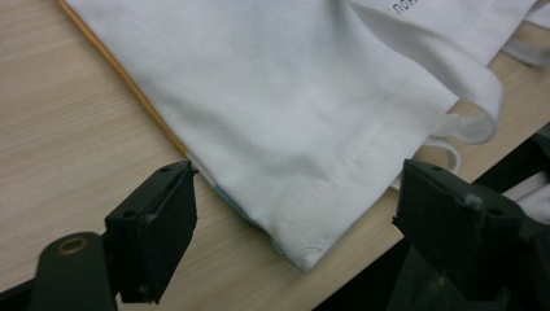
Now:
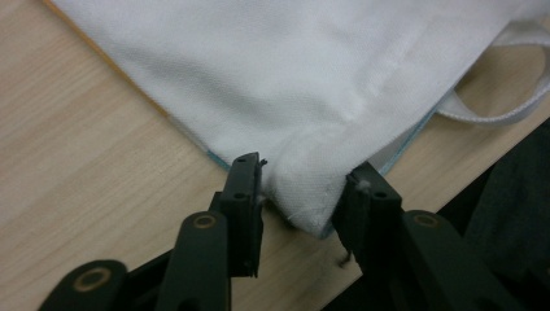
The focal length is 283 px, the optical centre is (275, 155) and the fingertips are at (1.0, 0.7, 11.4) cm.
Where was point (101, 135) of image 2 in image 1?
[110, 159]
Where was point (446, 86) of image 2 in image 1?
[396, 172]
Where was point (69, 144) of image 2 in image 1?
[77, 162]
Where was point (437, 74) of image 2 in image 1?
[390, 162]
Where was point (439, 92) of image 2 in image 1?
[391, 176]
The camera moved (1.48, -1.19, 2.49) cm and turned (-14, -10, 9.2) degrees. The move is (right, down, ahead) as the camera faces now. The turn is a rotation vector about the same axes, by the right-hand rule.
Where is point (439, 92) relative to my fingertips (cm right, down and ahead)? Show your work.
Same point in image 1: (391, 176)
Lens distortion: too large to triangulate
Depth ≈ 10.5 cm
Right of the camera = (x - centre x) · depth / focal length = (439 - 275) · 10.5 / 283 = 6.1 cm
Down from the camera = (y - centre y) · depth / focal length = (92 - 155) · 10.5 / 283 = -2.3 cm
From the fingertips = (right, down, depth) - fingertips = (6.1, -2.3, 10.5) - (1.0, 0.7, 11.4) = (5.1, -3.0, -0.9) cm
Between the fingers? no
